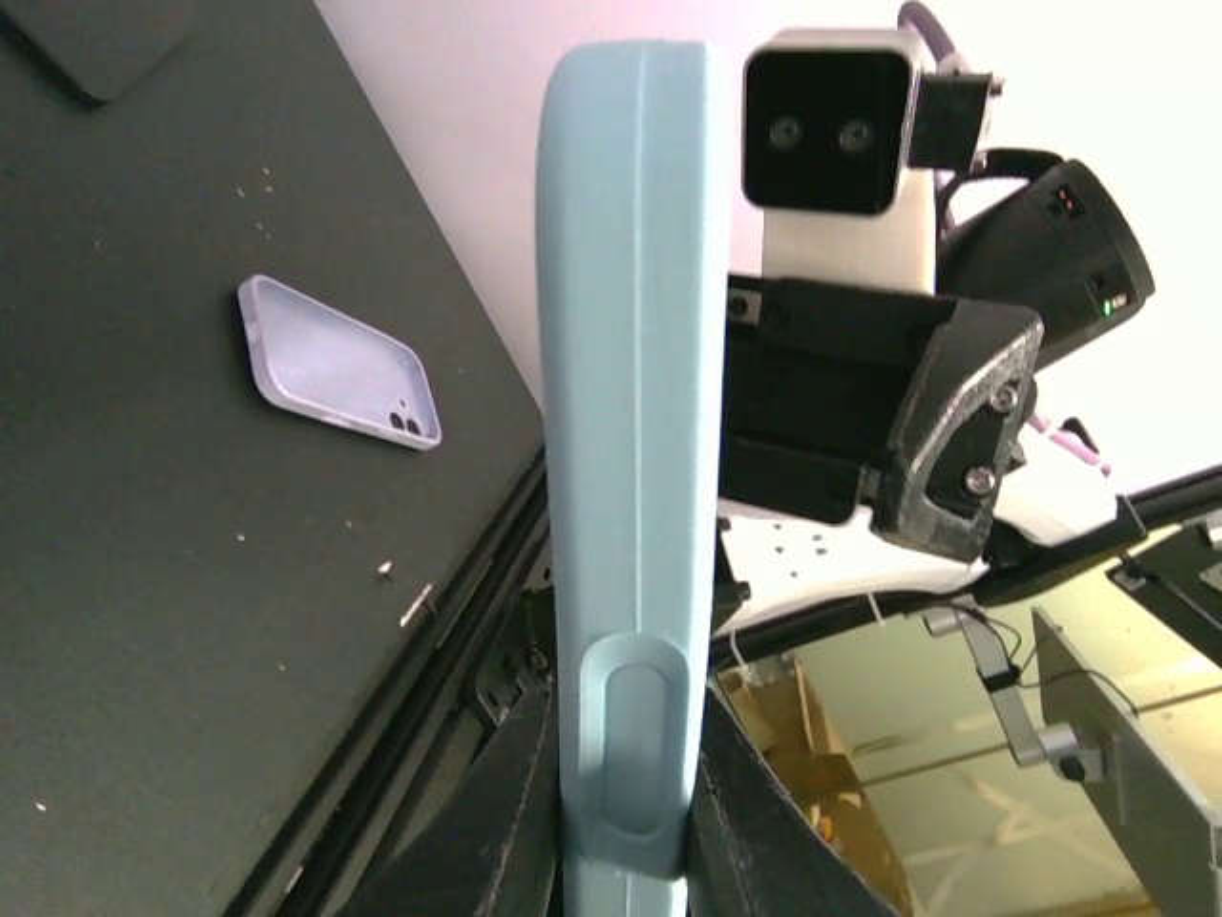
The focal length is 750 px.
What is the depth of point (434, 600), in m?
0.453
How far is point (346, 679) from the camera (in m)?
0.362
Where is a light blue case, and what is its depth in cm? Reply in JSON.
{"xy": [638, 132], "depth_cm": 5.0}
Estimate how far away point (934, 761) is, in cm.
334.0
